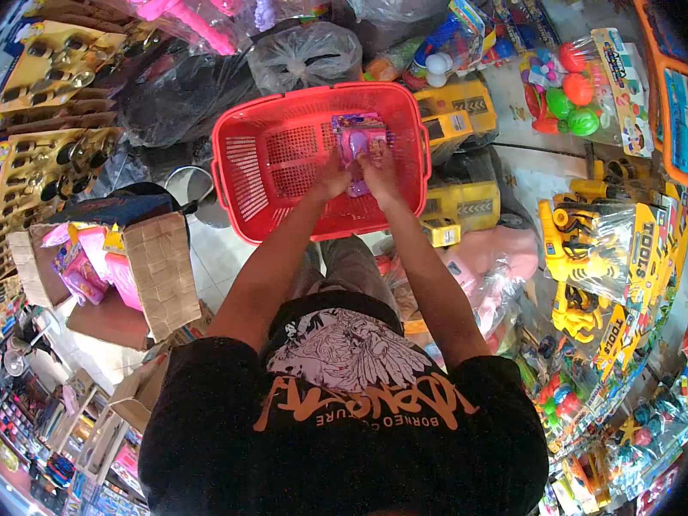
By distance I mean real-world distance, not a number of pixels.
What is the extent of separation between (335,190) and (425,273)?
0.226 m

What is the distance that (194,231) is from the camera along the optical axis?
132.3 centimetres

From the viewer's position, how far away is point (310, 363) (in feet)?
1.047

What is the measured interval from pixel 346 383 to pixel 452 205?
0.884m

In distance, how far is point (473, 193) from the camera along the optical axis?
948 mm

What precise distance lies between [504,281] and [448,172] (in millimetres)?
488

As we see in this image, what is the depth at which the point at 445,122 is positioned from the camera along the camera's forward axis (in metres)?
0.714

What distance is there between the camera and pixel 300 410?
8.03 inches

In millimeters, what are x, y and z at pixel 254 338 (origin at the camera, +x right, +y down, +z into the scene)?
(-119, 108, 329)

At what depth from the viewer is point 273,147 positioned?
2.087 ft

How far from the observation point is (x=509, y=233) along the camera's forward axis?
0.995 m

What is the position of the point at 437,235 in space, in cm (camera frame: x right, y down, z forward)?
(34.6, -8.2, 93.7)

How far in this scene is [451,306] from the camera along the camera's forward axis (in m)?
0.369

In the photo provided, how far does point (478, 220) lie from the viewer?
3.236ft

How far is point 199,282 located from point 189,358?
1.396m

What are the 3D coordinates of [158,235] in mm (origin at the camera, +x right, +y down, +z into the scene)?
(-360, -44, 424)
